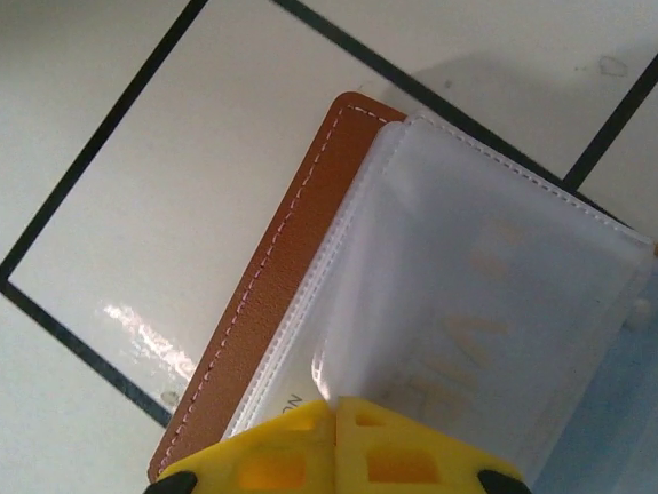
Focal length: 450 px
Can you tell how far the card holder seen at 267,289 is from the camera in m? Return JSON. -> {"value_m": 0.105}
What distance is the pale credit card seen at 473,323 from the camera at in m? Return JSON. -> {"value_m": 0.091}
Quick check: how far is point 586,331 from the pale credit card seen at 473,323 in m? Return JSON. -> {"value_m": 0.022}
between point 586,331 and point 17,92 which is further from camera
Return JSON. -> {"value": "point 17,92"}
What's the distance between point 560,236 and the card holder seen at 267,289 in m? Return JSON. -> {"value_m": 0.063}
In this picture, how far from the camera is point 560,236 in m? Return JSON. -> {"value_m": 0.090}
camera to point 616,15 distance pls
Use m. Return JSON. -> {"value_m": 0.106}
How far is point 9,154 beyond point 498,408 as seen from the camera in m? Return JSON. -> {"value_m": 0.025}
